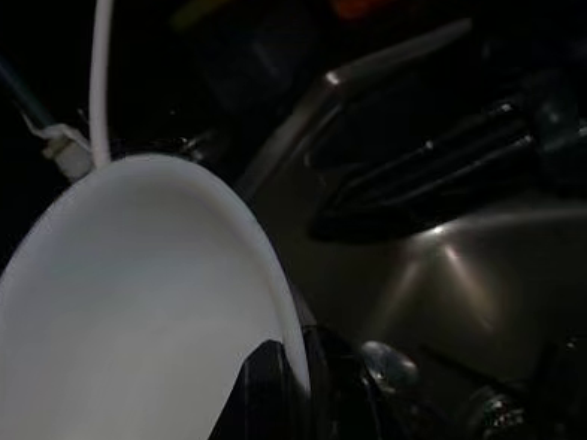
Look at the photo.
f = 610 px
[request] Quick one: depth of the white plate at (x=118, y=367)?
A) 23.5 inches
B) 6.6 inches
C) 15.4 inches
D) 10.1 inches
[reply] B) 6.6 inches
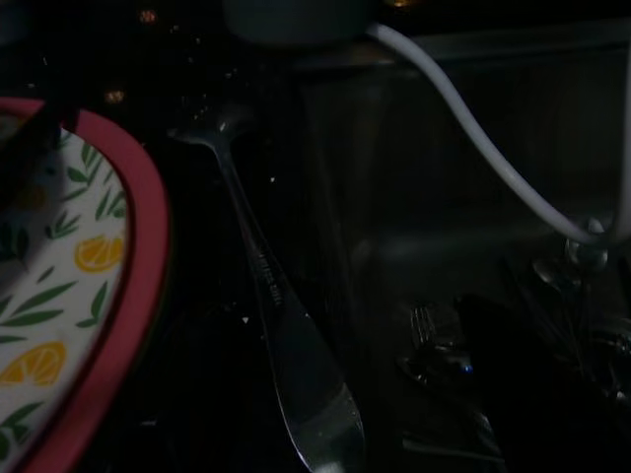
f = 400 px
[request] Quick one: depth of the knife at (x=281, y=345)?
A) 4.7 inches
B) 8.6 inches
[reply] A) 4.7 inches
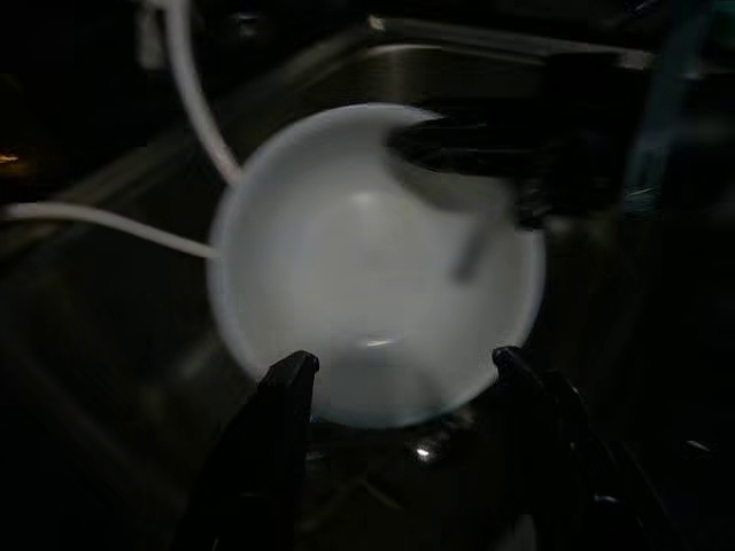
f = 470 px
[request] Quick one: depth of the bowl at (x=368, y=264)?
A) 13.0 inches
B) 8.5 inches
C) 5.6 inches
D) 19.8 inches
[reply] B) 8.5 inches
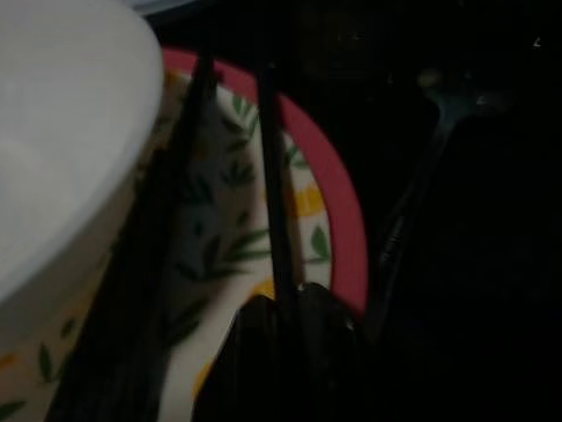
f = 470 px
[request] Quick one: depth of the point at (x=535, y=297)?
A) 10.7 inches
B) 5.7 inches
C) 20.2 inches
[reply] B) 5.7 inches
